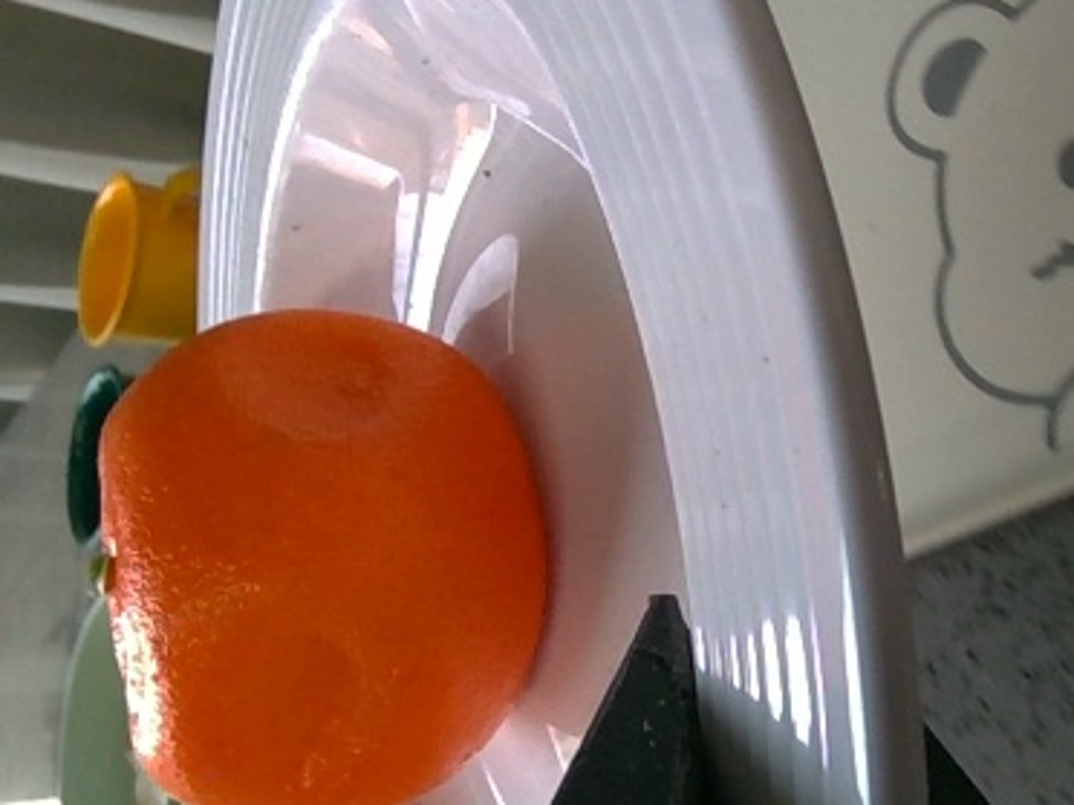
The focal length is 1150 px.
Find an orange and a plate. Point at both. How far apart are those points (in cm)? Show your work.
Orange: pixel (321, 515), depth ≈ 14.4 cm
Plate: pixel (509, 125), depth ≈ 15.9 cm
Offset in the image plane ≈ 5.6 cm
Depth offset = 15.9 - 14.4 = 1.5 cm
Straight-line distance = √(offset in the image plane² + depth offset²) = √(5.6² + 1.5²) = 5.8 cm
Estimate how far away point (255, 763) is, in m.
0.142
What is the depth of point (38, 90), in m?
0.559
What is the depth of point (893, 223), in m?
0.250
